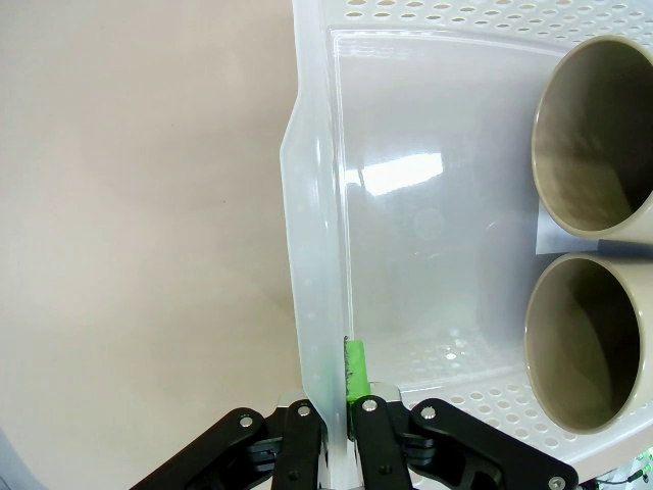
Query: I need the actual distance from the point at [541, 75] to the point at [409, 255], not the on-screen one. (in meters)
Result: 0.121 meters
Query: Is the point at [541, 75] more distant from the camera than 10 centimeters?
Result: Yes
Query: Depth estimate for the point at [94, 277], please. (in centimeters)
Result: 21.7 centimeters
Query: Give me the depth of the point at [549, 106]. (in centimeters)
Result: 14.7 centimeters
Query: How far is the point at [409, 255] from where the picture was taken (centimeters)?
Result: 18.1 centimeters
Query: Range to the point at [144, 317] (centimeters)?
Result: 22.2 centimeters
